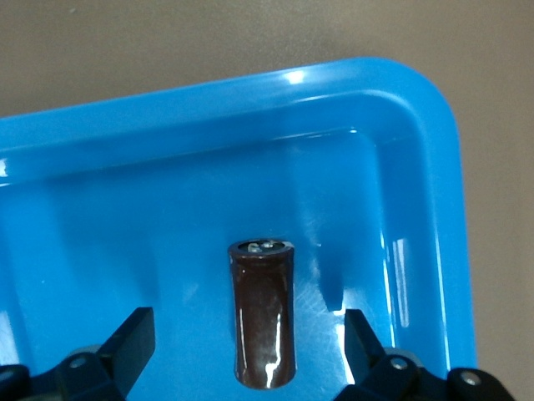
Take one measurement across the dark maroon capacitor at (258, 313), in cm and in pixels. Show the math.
Actual size ≈ 2.6 cm
Edges: (235, 314), (292, 313)
Apparent size = √((292 − 235)² + (314 − 313)²) = 57 px
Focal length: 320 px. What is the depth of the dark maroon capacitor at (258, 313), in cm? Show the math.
Distance from the camera = focal length × actual size ÷ apparent size = 320 × 2.6 ÷ 57 = 14.6 cm
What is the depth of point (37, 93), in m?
0.157
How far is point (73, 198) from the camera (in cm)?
16.0
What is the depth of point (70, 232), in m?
0.163
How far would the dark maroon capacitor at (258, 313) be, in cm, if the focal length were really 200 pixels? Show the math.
Distance from the camera = focal length × actual size ÷ apparent size = 200 × 2.6 ÷ 57 = 9.1 cm
